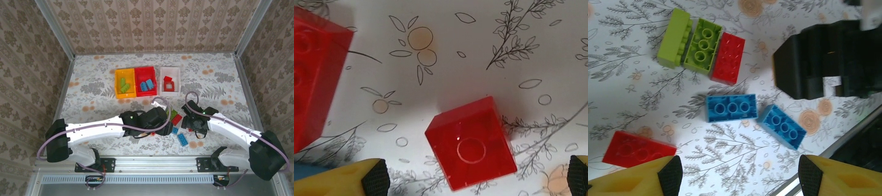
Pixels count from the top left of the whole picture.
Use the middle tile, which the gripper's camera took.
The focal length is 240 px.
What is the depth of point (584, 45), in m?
0.114
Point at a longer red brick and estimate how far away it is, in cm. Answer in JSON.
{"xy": [305, 86], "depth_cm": 10.6}
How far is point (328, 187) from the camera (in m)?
0.069
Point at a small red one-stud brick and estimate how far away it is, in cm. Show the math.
Pixel: (470, 142)
Opposite edges: (456, 108), (482, 181)
Span in the image = √((482 − 456)² + (181 − 108)²) = 77 px
Physical span ≈ 3.6 cm
Distance from the camera = focal length × physical span ÷ span in the image = 240 × 3.6 ÷ 77 = 11.2 cm
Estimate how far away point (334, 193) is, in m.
0.064
